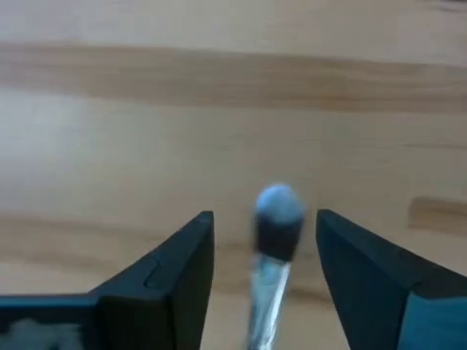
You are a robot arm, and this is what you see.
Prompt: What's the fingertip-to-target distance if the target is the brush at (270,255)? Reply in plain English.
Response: The gap is 3.4 centimeters.

